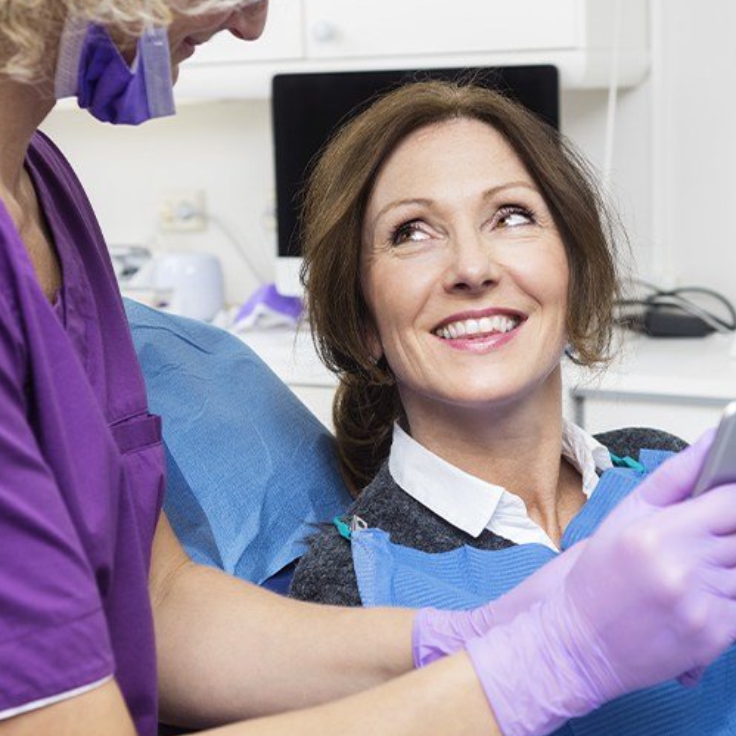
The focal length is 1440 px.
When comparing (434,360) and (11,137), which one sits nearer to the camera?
(11,137)

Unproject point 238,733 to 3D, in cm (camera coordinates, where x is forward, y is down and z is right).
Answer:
(88, 22, -8)

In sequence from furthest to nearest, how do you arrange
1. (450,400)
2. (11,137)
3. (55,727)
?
(450,400) → (11,137) → (55,727)

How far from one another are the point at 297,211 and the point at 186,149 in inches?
24.7

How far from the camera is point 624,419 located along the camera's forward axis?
2.38m

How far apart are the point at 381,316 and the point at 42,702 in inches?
29.8

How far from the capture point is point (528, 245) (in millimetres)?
1481

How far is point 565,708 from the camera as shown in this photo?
0.95m

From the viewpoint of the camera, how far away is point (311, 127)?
2725 mm

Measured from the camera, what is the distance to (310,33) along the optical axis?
2719mm

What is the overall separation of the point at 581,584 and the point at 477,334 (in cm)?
49

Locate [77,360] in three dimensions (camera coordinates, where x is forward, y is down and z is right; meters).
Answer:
(0.94, 0.00, -0.19)

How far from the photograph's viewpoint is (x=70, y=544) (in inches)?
32.6

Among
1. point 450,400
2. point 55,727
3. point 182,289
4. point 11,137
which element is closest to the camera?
point 55,727

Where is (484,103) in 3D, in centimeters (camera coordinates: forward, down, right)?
(155, -28, 13)

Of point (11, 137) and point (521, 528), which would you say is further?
point (521, 528)

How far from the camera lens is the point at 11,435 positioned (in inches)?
31.6

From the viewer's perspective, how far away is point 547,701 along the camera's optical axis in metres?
0.93

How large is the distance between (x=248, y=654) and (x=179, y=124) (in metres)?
2.23

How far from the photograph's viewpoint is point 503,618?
115 centimetres

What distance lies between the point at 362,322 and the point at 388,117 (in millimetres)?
222

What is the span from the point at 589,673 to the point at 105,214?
8.58 feet

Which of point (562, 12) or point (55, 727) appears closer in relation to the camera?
point (55, 727)
